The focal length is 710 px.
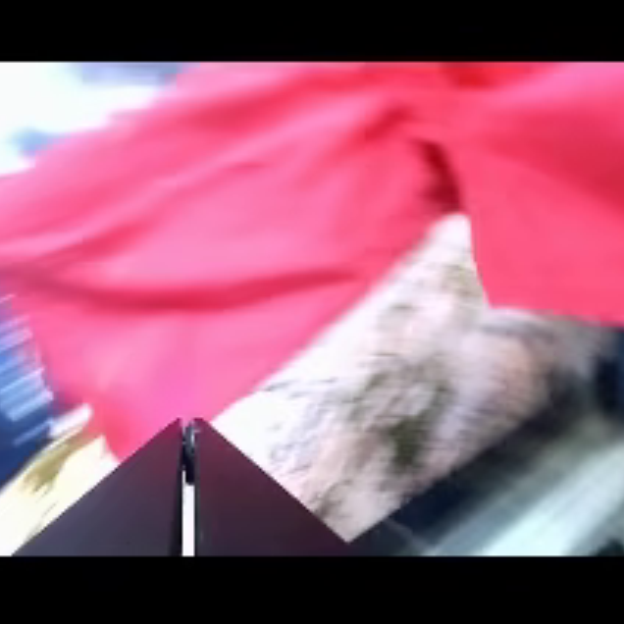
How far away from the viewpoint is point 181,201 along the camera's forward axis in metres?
0.407

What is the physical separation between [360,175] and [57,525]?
40.5cm

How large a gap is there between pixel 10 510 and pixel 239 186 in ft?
0.730

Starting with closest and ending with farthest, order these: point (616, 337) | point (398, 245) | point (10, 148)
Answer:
point (10, 148)
point (398, 245)
point (616, 337)

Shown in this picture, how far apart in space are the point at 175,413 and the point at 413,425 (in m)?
0.214

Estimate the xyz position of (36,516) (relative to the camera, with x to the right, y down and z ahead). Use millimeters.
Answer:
(-148, 110, 375)

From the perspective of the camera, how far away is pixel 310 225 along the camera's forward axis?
461 millimetres

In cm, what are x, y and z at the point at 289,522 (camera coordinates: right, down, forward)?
(-0.3, 3.3, 10.9)

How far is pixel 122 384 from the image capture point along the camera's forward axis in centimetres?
39.6

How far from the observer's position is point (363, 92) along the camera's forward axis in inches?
18.97

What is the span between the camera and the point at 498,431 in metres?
0.624

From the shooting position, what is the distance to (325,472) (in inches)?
19.82

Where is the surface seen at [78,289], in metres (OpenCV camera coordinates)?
(-0.125, -0.012, 0.375)

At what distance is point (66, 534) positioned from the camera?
10.2 centimetres

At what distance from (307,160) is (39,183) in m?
0.170

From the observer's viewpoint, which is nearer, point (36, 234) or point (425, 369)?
point (36, 234)

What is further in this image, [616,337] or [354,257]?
[616,337]

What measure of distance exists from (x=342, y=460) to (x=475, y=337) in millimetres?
161

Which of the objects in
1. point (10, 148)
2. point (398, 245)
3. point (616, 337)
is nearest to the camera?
point (10, 148)

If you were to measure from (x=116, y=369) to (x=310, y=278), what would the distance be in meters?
0.141

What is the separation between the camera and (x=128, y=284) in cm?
38.9

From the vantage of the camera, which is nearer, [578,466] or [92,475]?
[92,475]

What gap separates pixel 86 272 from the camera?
0.377 meters
